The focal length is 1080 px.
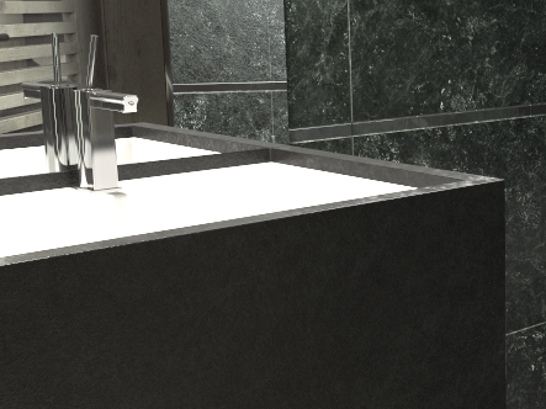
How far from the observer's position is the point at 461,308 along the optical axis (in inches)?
63.0

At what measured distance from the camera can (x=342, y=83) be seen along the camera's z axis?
219 centimetres

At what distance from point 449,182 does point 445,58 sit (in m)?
0.74

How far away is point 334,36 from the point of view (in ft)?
7.12

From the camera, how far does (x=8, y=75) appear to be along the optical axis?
70.6 inches

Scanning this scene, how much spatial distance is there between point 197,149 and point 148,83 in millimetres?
148

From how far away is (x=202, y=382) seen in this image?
1.37 meters

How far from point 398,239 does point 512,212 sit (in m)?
1.07

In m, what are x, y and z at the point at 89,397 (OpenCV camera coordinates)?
(-0.20, 0.22, 1.29)

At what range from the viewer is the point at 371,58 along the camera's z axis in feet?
7.31

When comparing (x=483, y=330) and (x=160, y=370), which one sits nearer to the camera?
(x=160, y=370)

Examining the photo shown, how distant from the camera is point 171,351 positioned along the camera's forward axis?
1.34m

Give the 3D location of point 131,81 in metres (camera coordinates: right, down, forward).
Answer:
(-0.23, -0.20, 1.90)

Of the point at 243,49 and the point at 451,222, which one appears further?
the point at 243,49

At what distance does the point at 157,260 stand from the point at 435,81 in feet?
3.83

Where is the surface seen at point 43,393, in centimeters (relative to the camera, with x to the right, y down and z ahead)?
(-24, 20, 126)

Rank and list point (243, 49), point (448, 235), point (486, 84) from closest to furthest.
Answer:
1. point (448, 235)
2. point (243, 49)
3. point (486, 84)

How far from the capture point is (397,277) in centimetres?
152

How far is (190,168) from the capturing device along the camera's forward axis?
198cm

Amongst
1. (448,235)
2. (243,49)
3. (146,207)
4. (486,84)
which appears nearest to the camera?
(448,235)

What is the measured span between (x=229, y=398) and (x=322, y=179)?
624 mm

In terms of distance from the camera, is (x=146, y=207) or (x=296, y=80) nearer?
(x=146, y=207)

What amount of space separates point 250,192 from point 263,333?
1.74ft
